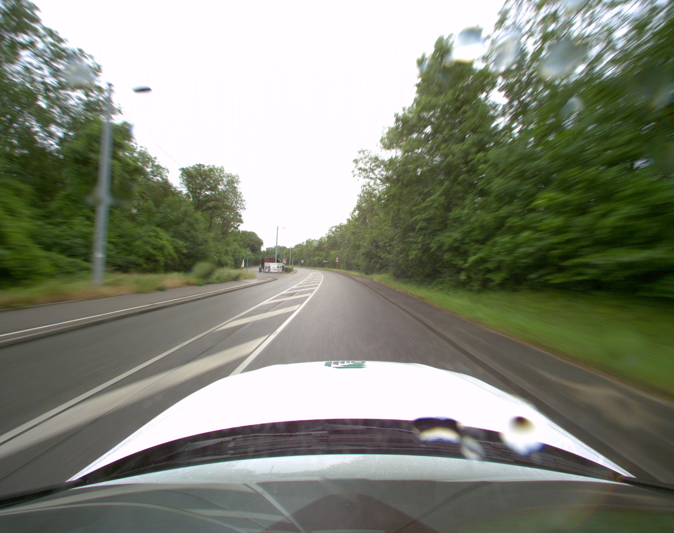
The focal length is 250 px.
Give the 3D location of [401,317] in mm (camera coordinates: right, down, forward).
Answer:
(1754, 1532, 7412)

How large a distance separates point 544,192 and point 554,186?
394 millimetres

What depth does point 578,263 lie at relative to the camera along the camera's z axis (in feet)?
23.8

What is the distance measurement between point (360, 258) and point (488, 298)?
1210 inches

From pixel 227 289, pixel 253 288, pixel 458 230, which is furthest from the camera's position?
pixel 253 288

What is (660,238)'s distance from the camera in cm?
543

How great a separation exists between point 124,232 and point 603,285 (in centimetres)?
2484

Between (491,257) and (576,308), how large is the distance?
3879 mm

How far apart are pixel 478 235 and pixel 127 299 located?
599 inches

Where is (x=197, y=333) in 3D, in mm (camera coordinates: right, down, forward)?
(-3347, 1561, 5855)

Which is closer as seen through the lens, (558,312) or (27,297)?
(558,312)

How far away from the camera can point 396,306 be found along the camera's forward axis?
373 inches

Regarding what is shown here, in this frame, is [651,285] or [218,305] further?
[218,305]

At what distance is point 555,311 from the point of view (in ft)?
23.8

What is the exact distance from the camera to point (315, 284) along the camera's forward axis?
21830 millimetres

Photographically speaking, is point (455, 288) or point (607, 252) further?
point (455, 288)

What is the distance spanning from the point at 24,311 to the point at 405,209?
1873 centimetres

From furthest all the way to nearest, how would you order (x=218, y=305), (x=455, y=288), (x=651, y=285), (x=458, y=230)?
1. (x=455, y=288)
2. (x=458, y=230)
3. (x=218, y=305)
4. (x=651, y=285)

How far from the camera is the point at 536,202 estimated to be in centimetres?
778

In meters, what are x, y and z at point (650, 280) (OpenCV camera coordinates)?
(7.31, 0.36, 5.96)

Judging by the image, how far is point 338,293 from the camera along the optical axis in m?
14.3

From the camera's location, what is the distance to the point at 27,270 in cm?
974

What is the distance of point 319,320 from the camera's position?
282 inches
